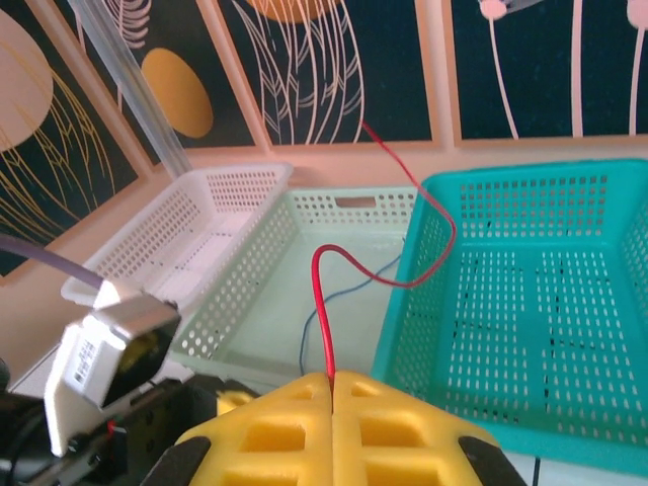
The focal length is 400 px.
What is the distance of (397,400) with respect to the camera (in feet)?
0.25

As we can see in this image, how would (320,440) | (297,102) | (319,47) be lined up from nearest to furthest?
1. (320,440)
2. (319,47)
3. (297,102)

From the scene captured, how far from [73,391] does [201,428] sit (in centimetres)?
14.8

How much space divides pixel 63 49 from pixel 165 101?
0.19 m

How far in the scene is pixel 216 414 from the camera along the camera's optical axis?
23.5 centimetres

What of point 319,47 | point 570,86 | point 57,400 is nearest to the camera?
point 57,400

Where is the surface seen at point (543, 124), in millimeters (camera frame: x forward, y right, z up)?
(510, 282, 158)

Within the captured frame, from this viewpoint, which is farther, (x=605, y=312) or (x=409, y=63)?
(x=409, y=63)

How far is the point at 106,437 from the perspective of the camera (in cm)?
19.4

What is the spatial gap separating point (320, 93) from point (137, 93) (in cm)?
41.4

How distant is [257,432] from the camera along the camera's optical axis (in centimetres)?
7.1

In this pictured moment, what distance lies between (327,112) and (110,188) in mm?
470

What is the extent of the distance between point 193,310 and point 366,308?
220 millimetres

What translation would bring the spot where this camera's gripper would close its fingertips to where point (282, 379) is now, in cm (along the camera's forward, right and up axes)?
(29.3, -4.1, -9.3)

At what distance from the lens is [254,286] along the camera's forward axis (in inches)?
23.52

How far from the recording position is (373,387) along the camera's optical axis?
8.1cm

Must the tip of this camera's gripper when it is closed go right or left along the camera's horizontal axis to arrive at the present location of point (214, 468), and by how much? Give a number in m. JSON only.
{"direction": "left", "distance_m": 0.018}

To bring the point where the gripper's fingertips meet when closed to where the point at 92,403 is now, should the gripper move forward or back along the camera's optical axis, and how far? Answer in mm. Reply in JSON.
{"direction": "forward", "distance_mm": 78}

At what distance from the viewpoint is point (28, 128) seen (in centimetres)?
67.1

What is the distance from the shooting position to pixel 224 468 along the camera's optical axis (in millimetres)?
57

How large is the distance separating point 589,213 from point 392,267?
10.05 inches

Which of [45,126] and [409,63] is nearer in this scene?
[409,63]

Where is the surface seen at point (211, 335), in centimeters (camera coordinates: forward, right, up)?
(51.8, -14.6, -11.5)

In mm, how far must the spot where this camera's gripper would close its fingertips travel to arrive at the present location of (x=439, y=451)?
37

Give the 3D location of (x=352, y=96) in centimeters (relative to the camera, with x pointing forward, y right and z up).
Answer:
(61.2, 4.5, 23.1)

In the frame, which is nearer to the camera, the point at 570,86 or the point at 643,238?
the point at 643,238

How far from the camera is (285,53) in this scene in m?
0.62
